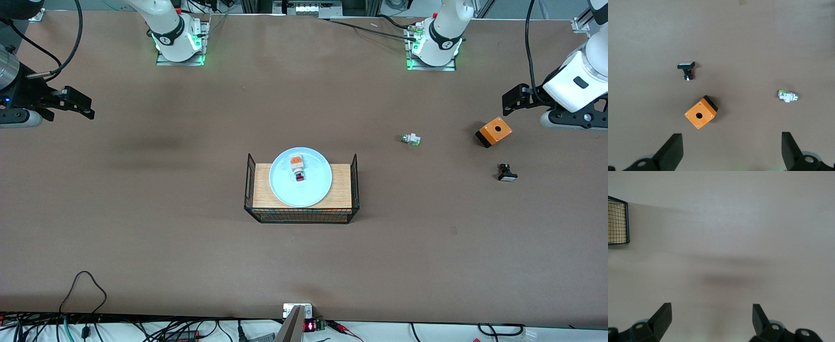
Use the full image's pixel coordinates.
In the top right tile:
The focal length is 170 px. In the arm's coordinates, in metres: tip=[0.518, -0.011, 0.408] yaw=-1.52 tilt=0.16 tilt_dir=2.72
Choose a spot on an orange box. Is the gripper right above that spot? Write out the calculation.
Orange box: at (701, 112)
Going straight down, the gripper lands at: (749, 62)
Error right in the image ≈ -0.159 m
Error up in the image ≈ -0.152 m
Image right, in the arm's axes = (cos(yaw), sin(yaw)) = (cos(-1.52), sin(-1.52)) = (0.051, -0.999)
Image up, in the arm's axes = (-sin(yaw), cos(yaw)) = (0.999, 0.051)
Move = error right * image right + error up * image up = -0.159 * (0.051, -0.999) + (-0.152) * (0.999, 0.051) = (-0.160, 0.151) m
Target = tip + move = (0.518, -0.011) + (-0.160, 0.151) = (0.358, 0.140) m
Distance to move = sqrt((-0.160)^2 + 0.151^2) = 0.220 m
Lined up (within 0.02 m)? 0.220 >= 0.02, so no
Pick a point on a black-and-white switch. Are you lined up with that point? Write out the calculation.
Black-and-white switch: at (686, 69)
Going straight down, the gripper lands at: (749, 62)
Error right in the image ≈ -0.212 m
Error up in the image ≈ -0.017 m
Image right, in the arm's axes = (cos(yaw), sin(yaw)) = (cos(-1.52), sin(-1.52)) = (0.051, -0.999)
Image up, in the arm's axes = (-sin(yaw), cos(yaw)) = (0.999, 0.051)
Move = error right * image right + error up * image up = -0.212 * (0.051, -0.999) + (-0.017) * (0.999, 0.051) = (-0.028, 0.211) m
Target = tip + move = (0.518, -0.011) + (-0.028, 0.211) = (0.490, 0.200) m
Distance to move = sqrt((-0.028)^2 + 0.211^2) = 0.213 m
Lined up (within 0.02 m)? 0.213 >= 0.02, so no
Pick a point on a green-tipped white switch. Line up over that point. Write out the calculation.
Green-tipped white switch: at (788, 96)
Going straight down, the gripper lands at: (749, 62)
Error right in the image ≈ 0.126 m
Error up in the image ≈ -0.106 m
Image right, in the arm's axes = (cos(yaw), sin(yaw)) = (cos(-1.52), sin(-1.52)) = (0.051, -0.999)
Image up, in the arm's axes = (-sin(yaw), cos(yaw)) = (0.999, 0.051)
Move = error right * image right + error up * image up = 0.126 * (0.051, -0.999) + (-0.106) * (0.999, 0.051) = (-0.099, -0.131) m
Target = tip + move = (0.518, -0.011) + (-0.099, -0.131) = (0.419, -0.142) m
Distance to move = sqrt((-0.099)^2 + (-0.131)^2) = 0.164 m
Already lined up (within 0.02 m)? 0.164 >= 0.02, so no
